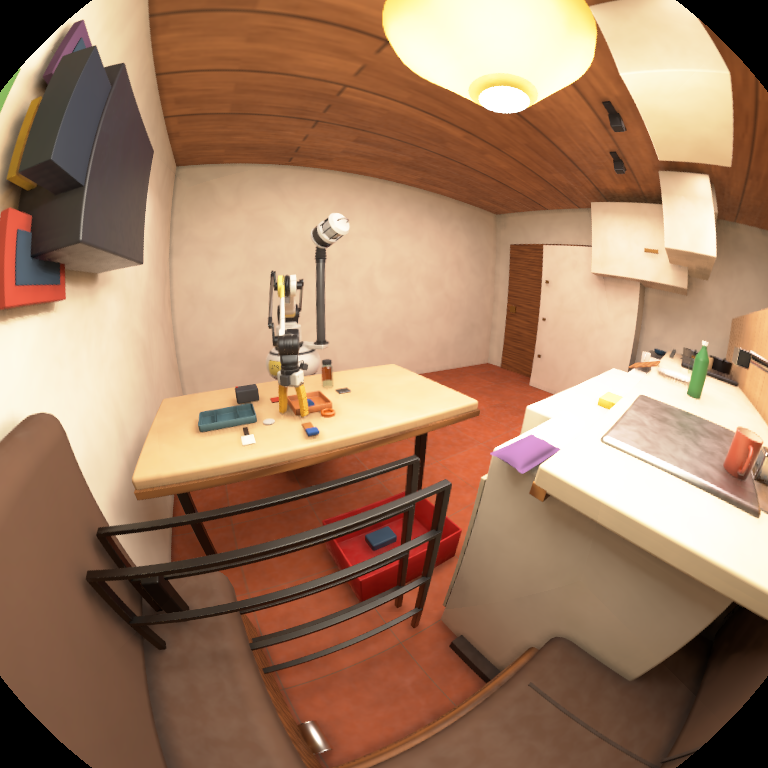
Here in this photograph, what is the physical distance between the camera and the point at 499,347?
461.2cm

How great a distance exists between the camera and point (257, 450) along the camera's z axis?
804 millimetres

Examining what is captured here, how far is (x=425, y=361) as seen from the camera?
4.118m

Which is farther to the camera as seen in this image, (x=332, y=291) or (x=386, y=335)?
(x=386, y=335)

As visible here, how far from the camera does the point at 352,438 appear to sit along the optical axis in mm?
934

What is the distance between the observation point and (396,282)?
3.498 meters

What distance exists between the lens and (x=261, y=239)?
252.7cm

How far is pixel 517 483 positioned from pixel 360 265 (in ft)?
10.242

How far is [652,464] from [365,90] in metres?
2.318

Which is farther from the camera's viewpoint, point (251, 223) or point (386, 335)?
point (386, 335)

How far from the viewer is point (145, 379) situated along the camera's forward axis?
1.332 metres

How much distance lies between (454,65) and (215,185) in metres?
2.887

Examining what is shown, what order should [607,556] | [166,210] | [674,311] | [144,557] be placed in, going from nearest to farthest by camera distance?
1. [607,556]
2. [144,557]
3. [166,210]
4. [674,311]

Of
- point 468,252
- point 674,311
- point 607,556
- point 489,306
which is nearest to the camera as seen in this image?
point 607,556

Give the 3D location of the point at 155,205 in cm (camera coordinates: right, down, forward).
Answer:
(-167.7, -131.0, 137.5)

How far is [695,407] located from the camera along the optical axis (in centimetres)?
67.2

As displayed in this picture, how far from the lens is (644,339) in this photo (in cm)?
251.1

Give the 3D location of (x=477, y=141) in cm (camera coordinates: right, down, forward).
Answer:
(80.6, -208.9, 180.0)

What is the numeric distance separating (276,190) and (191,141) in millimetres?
1099

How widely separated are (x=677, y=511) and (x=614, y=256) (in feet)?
10.364

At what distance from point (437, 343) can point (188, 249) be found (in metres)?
3.399

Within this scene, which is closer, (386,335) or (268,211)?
(268,211)

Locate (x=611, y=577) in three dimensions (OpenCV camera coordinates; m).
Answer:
(0.439, 0.374, 0.349)
